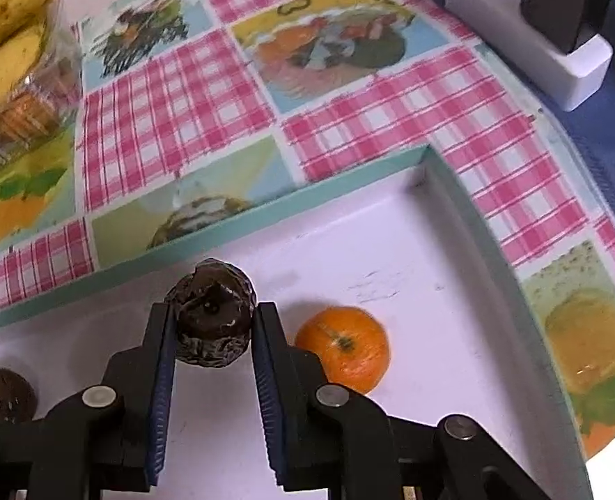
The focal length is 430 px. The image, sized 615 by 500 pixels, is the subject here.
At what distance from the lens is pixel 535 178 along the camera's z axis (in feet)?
0.600

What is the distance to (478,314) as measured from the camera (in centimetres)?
16.4

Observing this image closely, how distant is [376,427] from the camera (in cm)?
7.2

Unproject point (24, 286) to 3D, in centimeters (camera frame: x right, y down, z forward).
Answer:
(-15.8, 2.4, 20.4)

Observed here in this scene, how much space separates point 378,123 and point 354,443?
0.546ft

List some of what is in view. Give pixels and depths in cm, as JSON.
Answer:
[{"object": "dark wrinkled fruit", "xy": [210, 305], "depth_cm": 11.6}, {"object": "white power strip", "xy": [531, 33], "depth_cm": 18.9}, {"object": "orange", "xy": [343, 347], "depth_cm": 14.3}]

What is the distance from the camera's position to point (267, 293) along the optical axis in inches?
7.23

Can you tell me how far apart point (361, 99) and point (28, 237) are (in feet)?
0.678

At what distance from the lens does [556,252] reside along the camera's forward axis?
0.171 metres

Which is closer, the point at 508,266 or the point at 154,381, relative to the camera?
the point at 154,381

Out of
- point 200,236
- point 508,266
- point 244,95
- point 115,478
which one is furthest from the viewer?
point 244,95

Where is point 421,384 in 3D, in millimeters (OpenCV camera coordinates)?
(46, 52, 159)

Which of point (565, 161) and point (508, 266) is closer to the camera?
point (508, 266)

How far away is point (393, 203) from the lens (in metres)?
0.190

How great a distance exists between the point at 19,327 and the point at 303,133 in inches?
7.06

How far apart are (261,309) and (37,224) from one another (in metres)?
0.184

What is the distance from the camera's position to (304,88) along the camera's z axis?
217mm

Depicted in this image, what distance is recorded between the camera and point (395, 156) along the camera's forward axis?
0.167 metres
